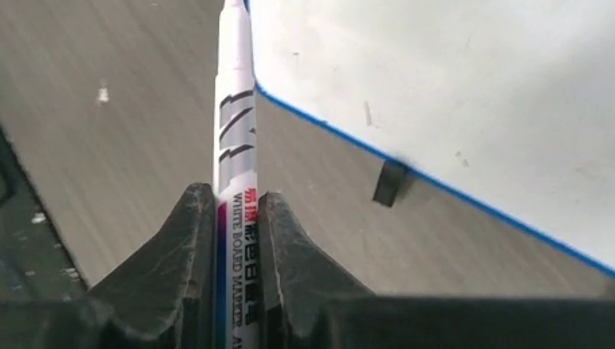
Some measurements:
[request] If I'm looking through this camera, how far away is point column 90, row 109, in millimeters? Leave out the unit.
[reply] 453
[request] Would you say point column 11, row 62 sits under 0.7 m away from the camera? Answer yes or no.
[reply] yes
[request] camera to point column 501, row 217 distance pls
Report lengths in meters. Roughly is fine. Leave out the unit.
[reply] 0.34
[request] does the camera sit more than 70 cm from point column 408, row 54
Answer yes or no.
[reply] no
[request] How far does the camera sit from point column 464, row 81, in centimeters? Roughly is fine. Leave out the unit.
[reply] 28
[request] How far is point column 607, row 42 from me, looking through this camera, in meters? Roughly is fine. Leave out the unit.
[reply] 0.23
